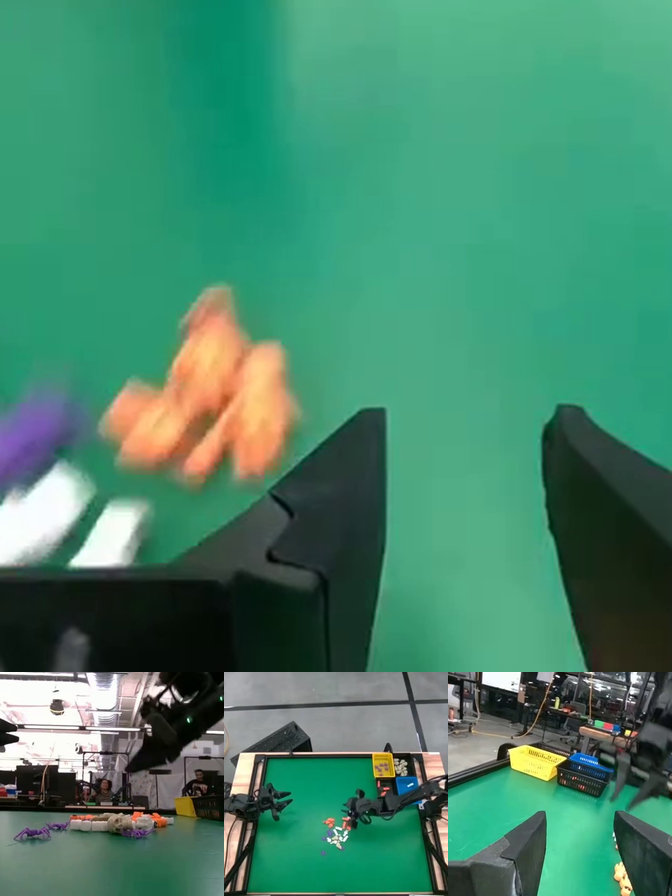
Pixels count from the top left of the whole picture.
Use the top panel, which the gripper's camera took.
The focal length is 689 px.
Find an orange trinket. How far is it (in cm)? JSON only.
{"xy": [202, 395], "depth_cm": 20.6}
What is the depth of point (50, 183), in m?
0.257
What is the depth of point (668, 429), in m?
0.222
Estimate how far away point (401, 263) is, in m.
0.250
